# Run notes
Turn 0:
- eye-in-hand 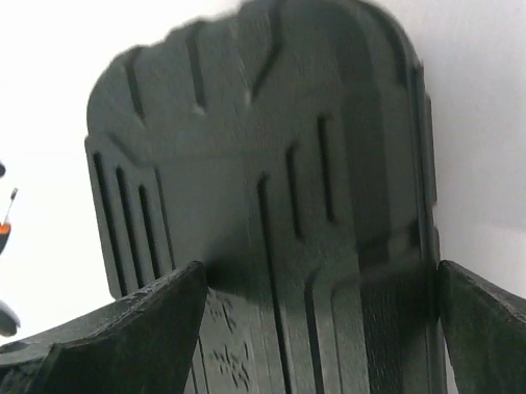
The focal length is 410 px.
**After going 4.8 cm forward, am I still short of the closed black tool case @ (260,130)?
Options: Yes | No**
No

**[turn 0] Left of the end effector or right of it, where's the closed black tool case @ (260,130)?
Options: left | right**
left

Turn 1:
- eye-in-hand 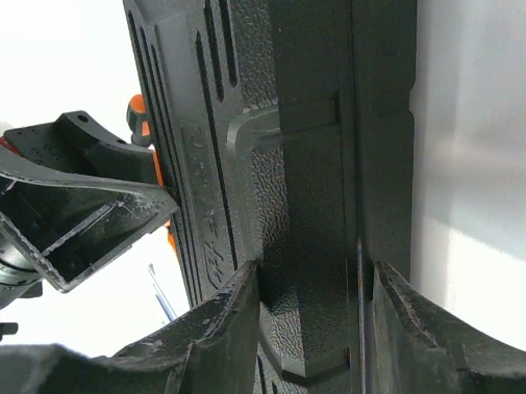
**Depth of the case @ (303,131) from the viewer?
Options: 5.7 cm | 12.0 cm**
12.0 cm

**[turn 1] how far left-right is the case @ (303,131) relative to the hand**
Left: 0.5 cm.

